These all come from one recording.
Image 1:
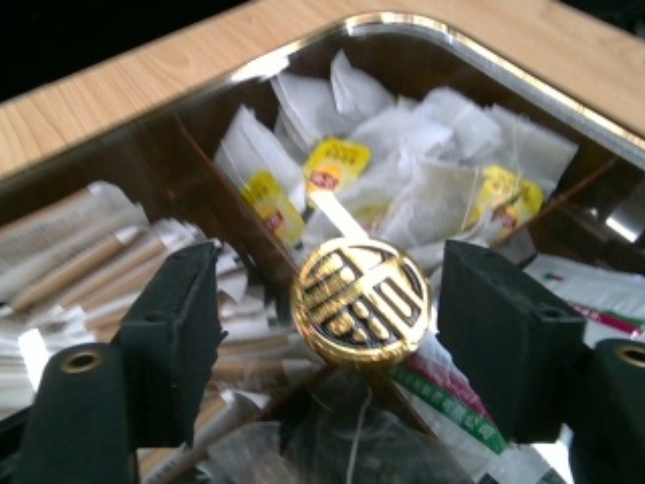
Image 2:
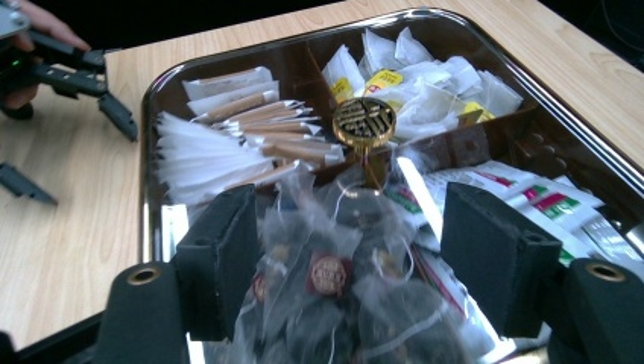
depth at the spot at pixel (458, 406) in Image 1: 13 cm.
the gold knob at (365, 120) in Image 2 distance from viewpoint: 17 cm.
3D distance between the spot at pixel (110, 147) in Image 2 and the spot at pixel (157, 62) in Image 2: 12 cm.
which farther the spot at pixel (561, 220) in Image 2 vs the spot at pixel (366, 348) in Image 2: The spot at pixel (561, 220) in Image 2.
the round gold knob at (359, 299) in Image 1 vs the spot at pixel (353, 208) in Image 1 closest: The round gold knob at (359, 299) in Image 1.
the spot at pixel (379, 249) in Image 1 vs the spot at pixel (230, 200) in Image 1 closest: The spot at pixel (379, 249) in Image 1.
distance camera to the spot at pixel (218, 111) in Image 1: 19 cm.
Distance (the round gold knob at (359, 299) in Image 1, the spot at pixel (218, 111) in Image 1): 12 cm.
